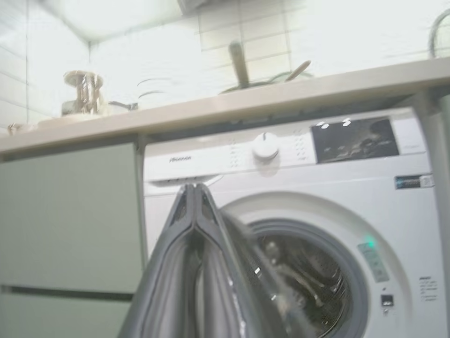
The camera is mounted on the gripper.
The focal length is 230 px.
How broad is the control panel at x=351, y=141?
Looks like 75 mm.

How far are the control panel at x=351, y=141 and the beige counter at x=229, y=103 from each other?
Roughly 244 mm in a straight line.

